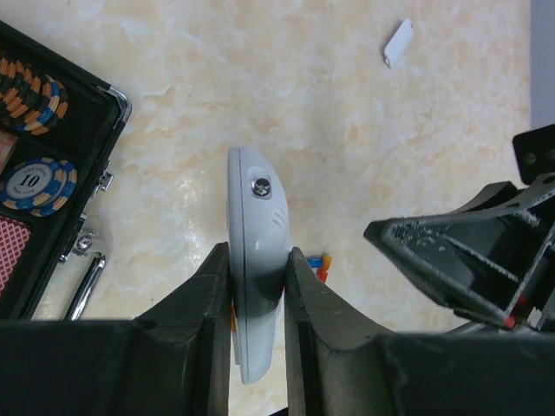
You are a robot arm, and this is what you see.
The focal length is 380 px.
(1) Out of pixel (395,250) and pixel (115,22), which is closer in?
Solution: Pixel (395,250) is in front.
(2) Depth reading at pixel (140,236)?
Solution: 292 mm from the camera.
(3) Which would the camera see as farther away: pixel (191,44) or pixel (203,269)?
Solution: Pixel (191,44) is further away.
